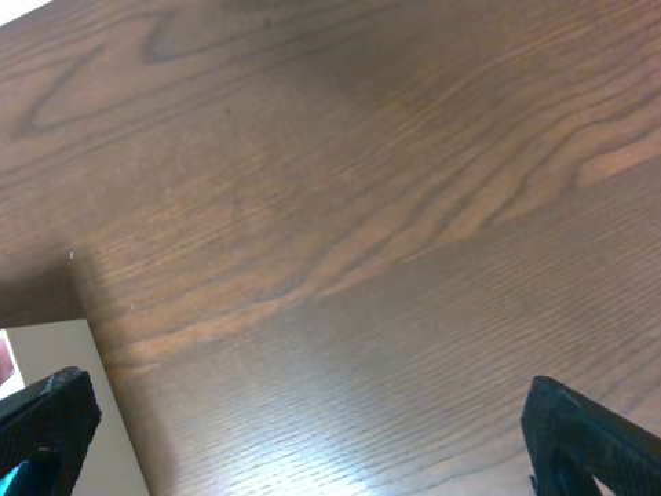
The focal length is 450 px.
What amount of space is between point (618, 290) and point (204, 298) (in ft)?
1.06

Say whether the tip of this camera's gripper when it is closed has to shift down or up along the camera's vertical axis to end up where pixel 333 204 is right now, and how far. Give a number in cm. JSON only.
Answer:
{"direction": "up", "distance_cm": 7.0}

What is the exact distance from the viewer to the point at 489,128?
0.36 metres

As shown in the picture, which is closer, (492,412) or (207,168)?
(492,412)

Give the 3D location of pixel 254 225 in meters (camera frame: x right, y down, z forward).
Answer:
(-0.064, -0.019, 0.368)

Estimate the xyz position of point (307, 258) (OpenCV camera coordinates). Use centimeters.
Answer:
(-1.9, 0.8, 36.3)

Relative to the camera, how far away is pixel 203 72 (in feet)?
1.25

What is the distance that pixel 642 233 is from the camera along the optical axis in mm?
352

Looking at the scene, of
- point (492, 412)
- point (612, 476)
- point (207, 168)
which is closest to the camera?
point (612, 476)

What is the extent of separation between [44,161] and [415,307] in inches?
13.63

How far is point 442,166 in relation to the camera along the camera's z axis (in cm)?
36.4

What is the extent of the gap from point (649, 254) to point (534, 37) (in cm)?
19.2

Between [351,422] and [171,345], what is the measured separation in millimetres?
159

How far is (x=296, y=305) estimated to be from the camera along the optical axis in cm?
36.1

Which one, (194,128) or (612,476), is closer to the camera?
(612,476)

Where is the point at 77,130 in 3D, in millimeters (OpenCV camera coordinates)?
(-226, -105, 384)

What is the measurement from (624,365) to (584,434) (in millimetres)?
326

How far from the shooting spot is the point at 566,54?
0.37 metres

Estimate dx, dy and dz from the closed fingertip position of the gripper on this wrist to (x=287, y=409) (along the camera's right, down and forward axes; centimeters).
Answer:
(-2.9, 9.4, 25.9)

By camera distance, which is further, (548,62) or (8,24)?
(8,24)

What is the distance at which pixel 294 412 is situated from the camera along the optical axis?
0.35 metres

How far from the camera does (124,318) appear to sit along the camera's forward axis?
0.37m

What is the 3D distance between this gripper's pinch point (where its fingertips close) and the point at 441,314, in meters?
0.28

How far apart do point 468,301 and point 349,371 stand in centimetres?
10.8

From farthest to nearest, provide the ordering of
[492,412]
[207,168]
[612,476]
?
1. [207,168]
2. [492,412]
3. [612,476]

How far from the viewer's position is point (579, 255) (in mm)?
353

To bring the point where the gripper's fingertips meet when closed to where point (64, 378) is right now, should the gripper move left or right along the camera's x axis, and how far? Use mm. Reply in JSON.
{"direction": "left", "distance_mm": 46}
